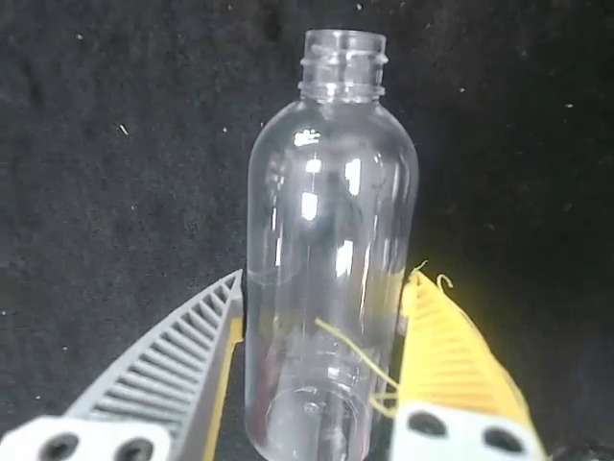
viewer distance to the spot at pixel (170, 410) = 3.3 inches.
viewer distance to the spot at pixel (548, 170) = 4.7 inches.
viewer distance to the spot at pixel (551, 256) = 5.0 inches.
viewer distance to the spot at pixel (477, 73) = 4.6 inches.
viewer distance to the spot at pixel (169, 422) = 3.2 inches.
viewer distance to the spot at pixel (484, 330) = 5.4 inches.
